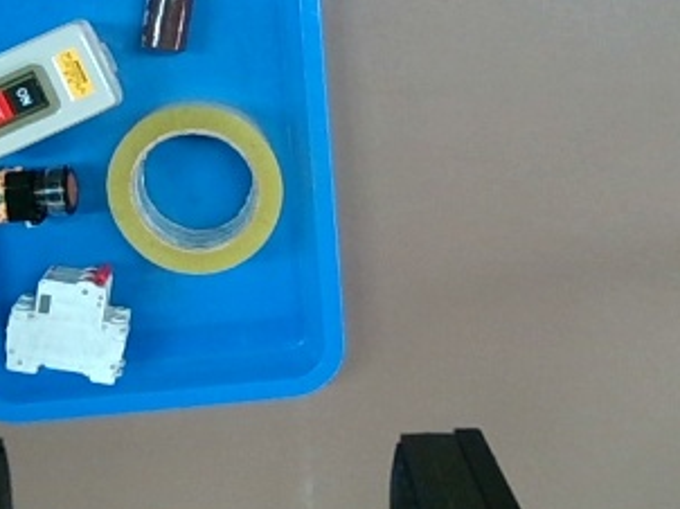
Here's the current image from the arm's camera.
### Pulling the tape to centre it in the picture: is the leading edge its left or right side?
Right

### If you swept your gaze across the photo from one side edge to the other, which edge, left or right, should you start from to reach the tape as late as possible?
Right

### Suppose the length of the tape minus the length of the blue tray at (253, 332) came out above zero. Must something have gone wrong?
Yes

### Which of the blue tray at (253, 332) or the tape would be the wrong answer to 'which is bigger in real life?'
The tape

